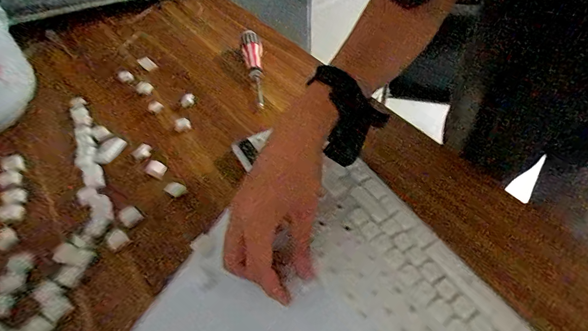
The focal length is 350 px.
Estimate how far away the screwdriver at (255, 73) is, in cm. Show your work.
Edge pixels: (255, 32), (258, 106)
True size across the view ≈ 12.2 cm
Size in the image = √((258 − 255)² + (106 − 32)²) = 74 px
Depth = focal length × true size / size in the image = 350 × 12.2 / 74 = 57.7 cm
